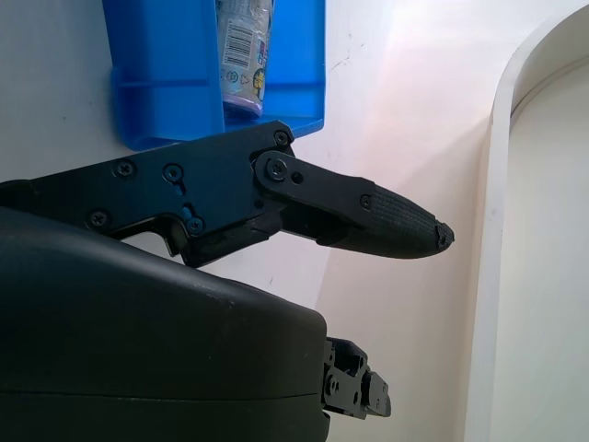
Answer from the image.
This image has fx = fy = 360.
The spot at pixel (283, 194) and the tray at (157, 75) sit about 5.5 in from each other.
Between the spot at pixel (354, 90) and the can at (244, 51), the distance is 15.5 in.
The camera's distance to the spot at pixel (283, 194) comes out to 3.3 in.
